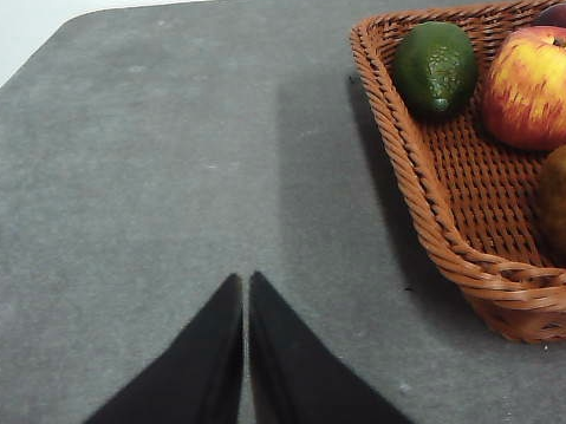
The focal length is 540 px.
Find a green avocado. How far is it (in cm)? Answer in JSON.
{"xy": [437, 66], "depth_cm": 34.8}
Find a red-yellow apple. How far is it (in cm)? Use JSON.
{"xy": [547, 87], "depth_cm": 29.6}
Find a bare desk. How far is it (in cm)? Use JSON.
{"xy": [97, 183], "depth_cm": 36.9}
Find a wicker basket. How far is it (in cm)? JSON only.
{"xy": [450, 232], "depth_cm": 21.0}
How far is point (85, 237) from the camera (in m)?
0.32
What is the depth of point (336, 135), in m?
0.40
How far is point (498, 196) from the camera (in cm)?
30.4
